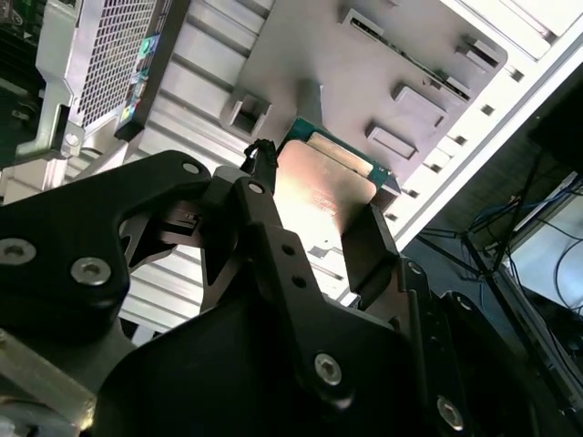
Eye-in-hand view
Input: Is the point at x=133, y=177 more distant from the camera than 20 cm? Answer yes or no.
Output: No
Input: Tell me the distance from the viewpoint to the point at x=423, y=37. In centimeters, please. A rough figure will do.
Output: Its depth is about 34 cm.
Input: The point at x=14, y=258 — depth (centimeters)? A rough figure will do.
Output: Close to 6 cm.
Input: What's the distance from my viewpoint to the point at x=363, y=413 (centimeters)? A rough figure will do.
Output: Approximately 7 cm.
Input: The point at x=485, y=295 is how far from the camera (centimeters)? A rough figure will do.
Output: Depth: 164 cm.
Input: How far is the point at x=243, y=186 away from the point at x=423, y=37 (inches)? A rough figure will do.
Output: Roughly 12 in.
